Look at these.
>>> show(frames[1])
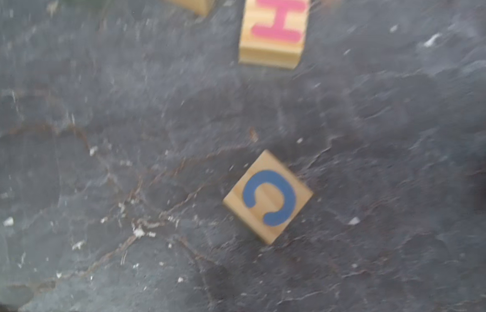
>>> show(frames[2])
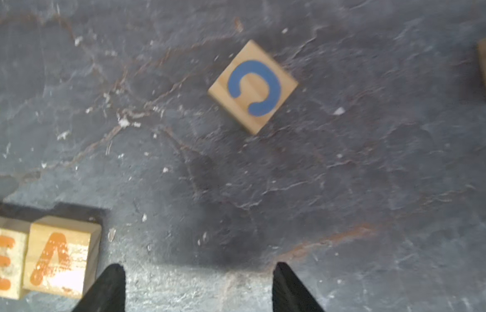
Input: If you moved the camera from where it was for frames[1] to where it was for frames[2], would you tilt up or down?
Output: down
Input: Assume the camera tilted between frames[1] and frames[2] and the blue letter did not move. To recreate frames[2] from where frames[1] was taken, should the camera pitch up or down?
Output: down
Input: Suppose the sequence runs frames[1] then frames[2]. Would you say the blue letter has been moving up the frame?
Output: yes
